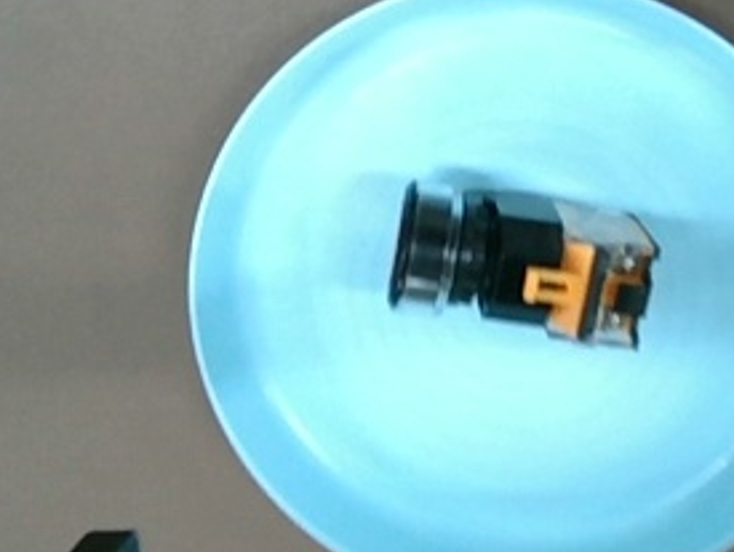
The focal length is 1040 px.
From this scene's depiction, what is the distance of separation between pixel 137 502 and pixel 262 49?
15.2cm

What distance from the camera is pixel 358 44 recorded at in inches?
10.81

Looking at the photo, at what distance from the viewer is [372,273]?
300 mm

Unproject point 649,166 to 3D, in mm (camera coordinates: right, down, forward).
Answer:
(77, -30, 273)

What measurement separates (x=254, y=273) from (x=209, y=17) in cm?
7.4

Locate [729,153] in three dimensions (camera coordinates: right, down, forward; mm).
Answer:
(97, -33, 267)

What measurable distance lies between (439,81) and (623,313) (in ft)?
0.259

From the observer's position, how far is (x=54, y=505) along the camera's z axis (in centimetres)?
35.4

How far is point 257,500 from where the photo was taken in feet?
1.117

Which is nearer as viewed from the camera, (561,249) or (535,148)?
(561,249)

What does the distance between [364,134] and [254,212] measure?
0.038m

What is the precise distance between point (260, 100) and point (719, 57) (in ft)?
0.399

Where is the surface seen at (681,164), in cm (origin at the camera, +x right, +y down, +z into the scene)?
(8.5, -3.0, 27.1)

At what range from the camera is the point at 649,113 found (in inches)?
10.52

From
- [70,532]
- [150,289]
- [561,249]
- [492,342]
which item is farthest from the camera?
[70,532]

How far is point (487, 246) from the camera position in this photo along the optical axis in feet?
0.866

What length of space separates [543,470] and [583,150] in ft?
0.326

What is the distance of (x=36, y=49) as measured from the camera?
1.010 ft

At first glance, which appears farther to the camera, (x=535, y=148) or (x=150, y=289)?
(x=150, y=289)

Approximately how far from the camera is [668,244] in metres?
0.281

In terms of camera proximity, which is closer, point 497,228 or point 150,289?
point 497,228

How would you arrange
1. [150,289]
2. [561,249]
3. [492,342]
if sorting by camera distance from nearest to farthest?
[561,249] → [492,342] → [150,289]

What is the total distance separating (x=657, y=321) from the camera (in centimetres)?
28.9
